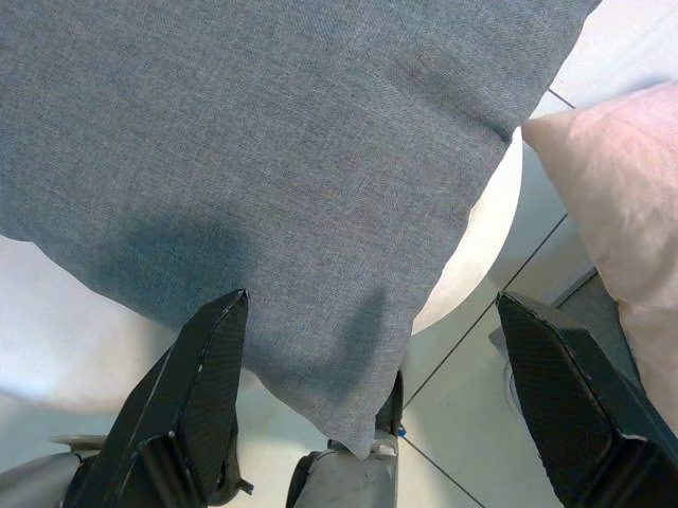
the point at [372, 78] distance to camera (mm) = 160
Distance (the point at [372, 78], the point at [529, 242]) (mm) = 598
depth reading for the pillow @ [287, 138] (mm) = 162
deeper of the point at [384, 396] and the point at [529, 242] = point at [529, 242]
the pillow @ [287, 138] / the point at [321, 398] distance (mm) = 114
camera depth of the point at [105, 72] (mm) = 166
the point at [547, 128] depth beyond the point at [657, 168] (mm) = 49
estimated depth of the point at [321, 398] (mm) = 192
